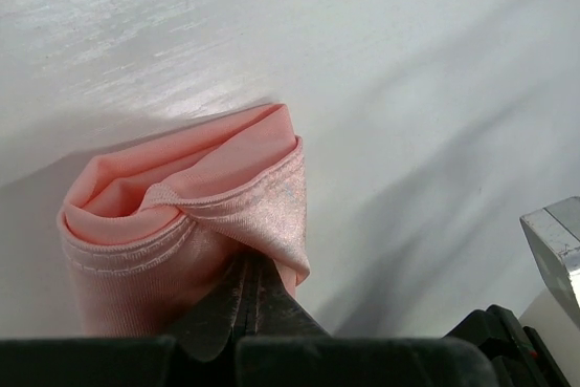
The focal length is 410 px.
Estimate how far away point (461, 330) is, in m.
0.185
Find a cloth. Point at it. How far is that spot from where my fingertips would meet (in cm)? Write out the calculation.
Where the fingertips would meet: pixel (254, 262), depth ≈ 14.9 cm
Cloth: pixel (157, 214), depth ≈ 9.8 cm
Forward = object depth - fingertip depth = 9.8 - 14.9 = -5.1 cm
Right of the fingertips ≈ -2.1 cm
Down from the fingertips ≈ -1.7 cm
Total distance = √(forward² + right² + down²) = √((-5.1)² + (-2.1)² + (-1.7)²) = 5.8 cm
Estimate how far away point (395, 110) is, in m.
0.177
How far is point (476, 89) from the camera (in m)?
0.211
